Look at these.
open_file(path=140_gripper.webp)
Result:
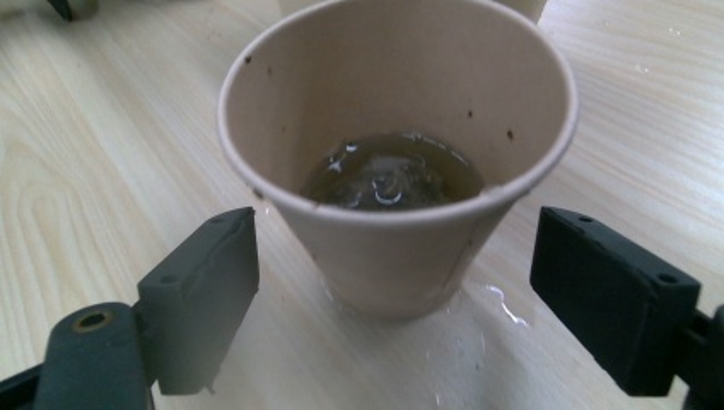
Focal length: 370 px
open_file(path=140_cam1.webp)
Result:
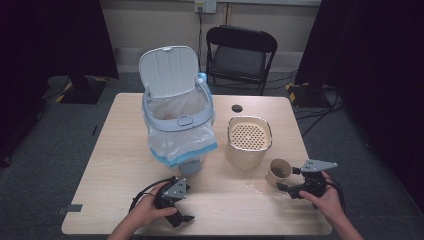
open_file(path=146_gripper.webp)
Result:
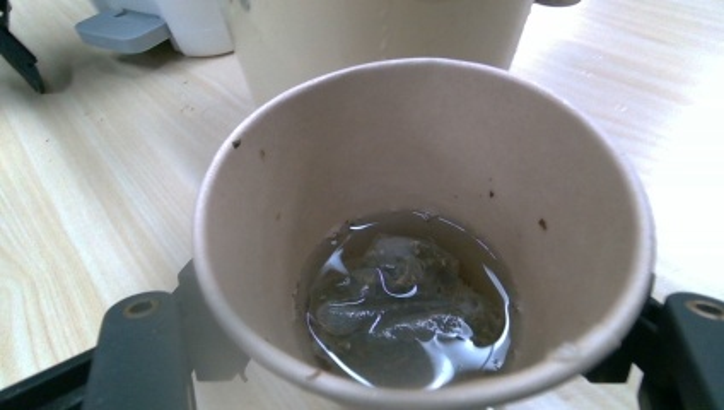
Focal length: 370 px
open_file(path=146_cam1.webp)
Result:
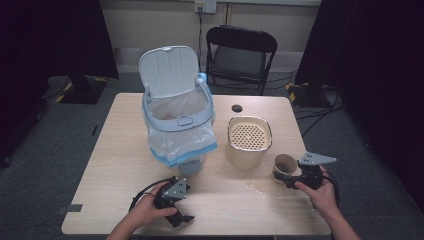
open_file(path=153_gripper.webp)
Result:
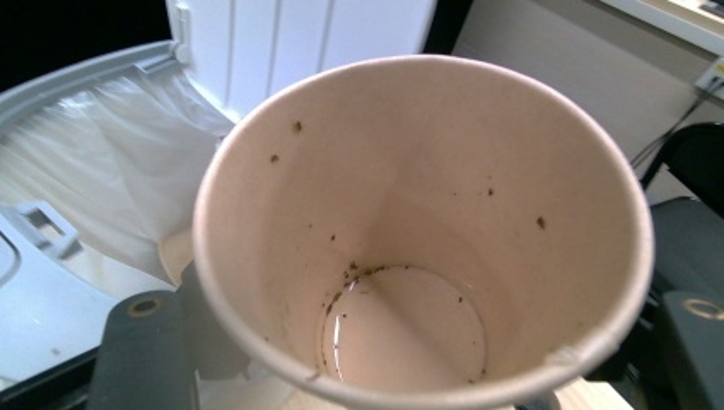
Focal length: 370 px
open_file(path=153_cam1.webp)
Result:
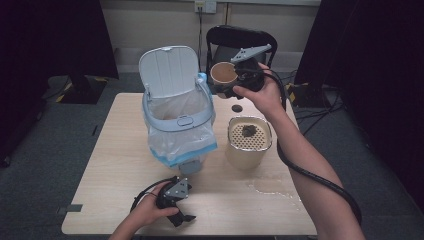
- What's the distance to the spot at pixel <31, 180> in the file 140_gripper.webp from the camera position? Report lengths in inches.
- 7.2 inches
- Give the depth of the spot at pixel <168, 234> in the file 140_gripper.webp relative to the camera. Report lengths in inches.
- 6.2 inches
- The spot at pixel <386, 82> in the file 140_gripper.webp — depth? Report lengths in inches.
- 4.5 inches
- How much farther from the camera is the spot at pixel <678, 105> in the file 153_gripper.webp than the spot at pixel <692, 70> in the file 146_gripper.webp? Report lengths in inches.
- 35.0 inches
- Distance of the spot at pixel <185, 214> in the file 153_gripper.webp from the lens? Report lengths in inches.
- 12.4 inches
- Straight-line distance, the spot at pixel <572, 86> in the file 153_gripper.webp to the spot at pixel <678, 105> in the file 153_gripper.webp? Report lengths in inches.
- 12.8 inches
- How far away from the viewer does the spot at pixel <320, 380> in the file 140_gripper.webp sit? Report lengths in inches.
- 4.8 inches
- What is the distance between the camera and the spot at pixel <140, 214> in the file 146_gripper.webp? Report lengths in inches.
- 7.5 inches
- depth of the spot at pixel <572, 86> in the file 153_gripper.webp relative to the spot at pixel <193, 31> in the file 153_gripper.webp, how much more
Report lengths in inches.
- 44.2 inches
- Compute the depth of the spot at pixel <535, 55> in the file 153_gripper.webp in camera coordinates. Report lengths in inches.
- 55.4 inches
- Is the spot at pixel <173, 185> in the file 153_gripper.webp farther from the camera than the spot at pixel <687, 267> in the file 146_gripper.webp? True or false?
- True
